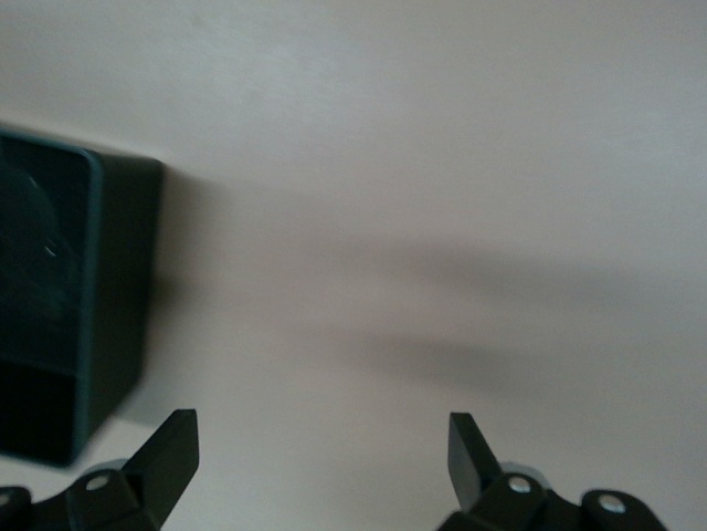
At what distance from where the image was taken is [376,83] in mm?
328

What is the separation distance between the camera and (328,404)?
15.63 inches

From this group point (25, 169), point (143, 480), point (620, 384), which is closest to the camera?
point (143, 480)

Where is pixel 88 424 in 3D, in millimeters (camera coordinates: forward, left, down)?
(304, 192, 113)

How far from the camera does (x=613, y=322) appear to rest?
0.361 meters

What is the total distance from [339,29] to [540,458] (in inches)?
16.13

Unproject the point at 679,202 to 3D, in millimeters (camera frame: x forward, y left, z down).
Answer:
(335, -256, -51)

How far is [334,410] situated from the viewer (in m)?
0.398

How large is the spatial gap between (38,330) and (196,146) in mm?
225

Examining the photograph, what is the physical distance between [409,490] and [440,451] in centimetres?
5.3

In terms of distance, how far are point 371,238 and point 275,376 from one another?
0.157 metres

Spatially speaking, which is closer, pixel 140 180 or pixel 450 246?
pixel 140 180

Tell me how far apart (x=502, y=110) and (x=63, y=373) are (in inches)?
17.64

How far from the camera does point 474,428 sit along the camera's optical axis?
0.133 metres

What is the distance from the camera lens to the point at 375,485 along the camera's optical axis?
0.415 meters

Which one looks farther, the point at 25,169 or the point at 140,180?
the point at 25,169

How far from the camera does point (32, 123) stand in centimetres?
35.1

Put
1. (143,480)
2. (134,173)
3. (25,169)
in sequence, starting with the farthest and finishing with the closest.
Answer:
(25,169) > (134,173) > (143,480)

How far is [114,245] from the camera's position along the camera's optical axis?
29.0 cm

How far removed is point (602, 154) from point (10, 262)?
0.502 metres

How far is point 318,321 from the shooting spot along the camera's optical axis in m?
0.378

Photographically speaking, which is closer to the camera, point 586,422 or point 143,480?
point 143,480

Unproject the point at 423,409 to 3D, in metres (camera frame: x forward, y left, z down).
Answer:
(0.392, -0.062, 0.131)
